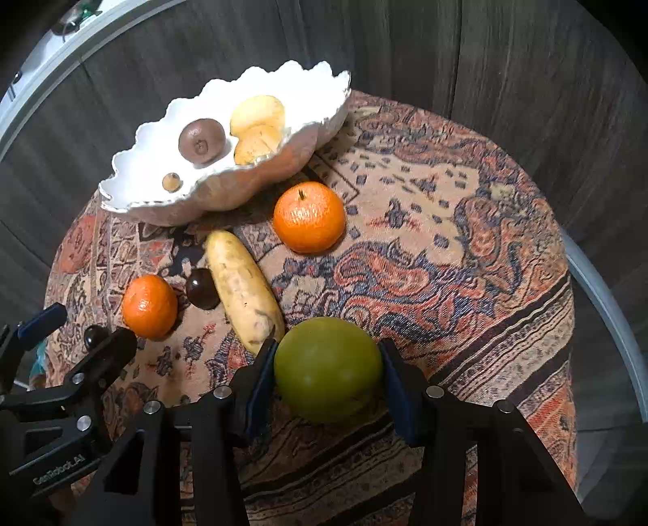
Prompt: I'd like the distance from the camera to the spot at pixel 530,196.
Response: 16.4 centimeters.

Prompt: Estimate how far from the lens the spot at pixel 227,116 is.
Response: 27.4 centimeters.

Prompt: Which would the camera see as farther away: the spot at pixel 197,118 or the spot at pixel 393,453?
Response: The spot at pixel 197,118.

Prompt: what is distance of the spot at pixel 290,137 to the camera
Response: 13.4 centimeters.

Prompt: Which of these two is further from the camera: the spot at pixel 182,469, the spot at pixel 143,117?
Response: The spot at pixel 143,117.

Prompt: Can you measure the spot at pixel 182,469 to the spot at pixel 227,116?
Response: 39.1 centimeters.

